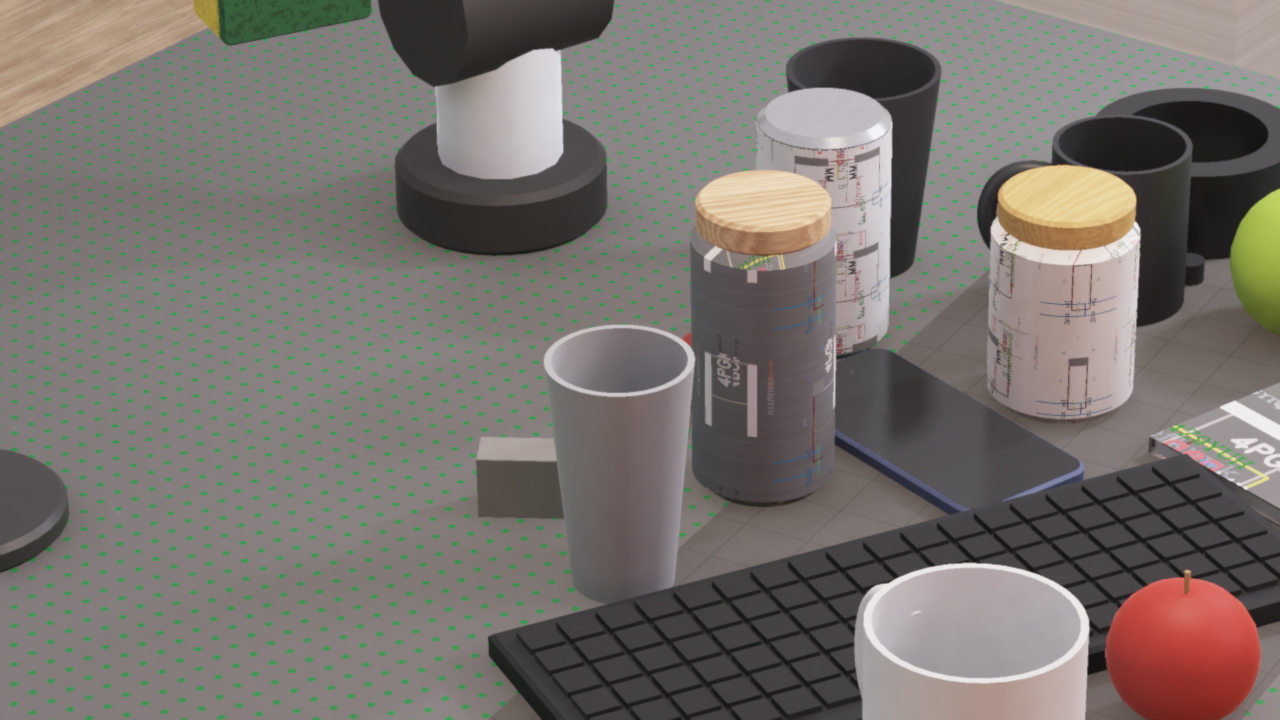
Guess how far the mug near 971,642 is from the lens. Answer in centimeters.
167 centimetres

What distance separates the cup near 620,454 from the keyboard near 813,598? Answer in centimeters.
11 centimetres

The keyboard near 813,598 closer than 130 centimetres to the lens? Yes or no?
no

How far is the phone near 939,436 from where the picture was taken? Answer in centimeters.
195 centimetres

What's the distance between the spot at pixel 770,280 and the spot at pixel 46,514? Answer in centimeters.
35 centimetres

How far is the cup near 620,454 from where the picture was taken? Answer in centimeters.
179 centimetres

